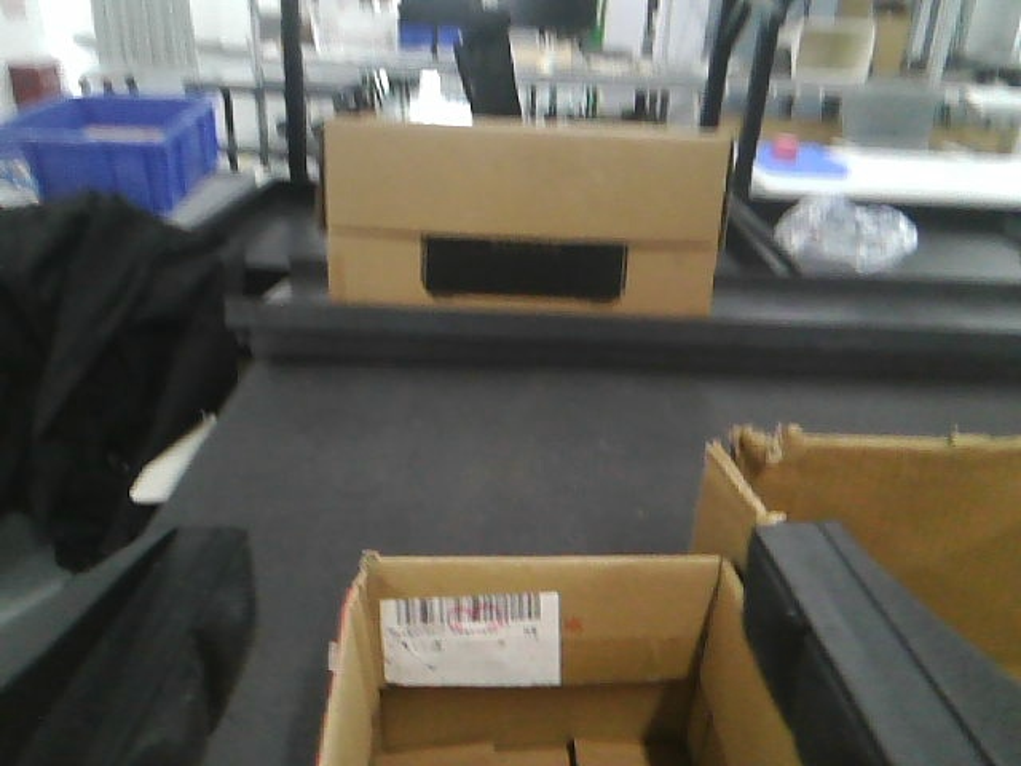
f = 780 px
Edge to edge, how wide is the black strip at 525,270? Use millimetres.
Approx. 62mm
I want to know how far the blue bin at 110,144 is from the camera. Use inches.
Approx. 53.7in
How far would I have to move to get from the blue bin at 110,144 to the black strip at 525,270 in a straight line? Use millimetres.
Approx. 865mm
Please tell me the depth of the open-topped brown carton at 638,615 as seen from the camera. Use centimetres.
Approx. 44.3cm
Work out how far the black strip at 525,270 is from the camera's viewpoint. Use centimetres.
Approx. 92.0cm
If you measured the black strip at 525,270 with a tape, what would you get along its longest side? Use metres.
Approx. 0.238m
